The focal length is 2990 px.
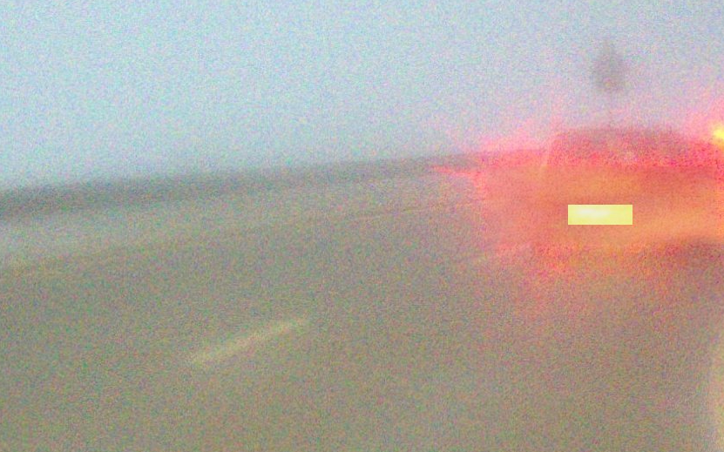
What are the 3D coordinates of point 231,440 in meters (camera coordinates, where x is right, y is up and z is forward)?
(-0.63, -1.03, 14.44)

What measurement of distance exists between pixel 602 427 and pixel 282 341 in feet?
17.7

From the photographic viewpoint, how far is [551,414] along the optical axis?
15.7 metres

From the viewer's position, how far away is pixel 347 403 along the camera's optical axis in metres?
16.2

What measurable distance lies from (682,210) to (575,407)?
1397cm

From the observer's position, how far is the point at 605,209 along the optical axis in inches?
1175

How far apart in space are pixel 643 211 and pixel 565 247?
0.86 metres

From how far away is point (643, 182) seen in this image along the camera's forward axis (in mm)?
29798

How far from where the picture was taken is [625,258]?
29.8m

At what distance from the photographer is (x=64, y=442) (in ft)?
45.3

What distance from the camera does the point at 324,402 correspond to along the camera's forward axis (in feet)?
52.2

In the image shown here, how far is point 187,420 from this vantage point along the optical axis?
581 inches

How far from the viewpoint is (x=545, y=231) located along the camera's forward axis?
29998 mm

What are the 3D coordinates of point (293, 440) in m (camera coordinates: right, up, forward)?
(-0.33, -1.03, 14.51)

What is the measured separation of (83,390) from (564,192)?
1394 cm

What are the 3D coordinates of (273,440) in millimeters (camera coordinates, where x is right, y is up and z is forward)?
(-428, -1022, 14360)

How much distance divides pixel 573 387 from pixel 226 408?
2.44 meters
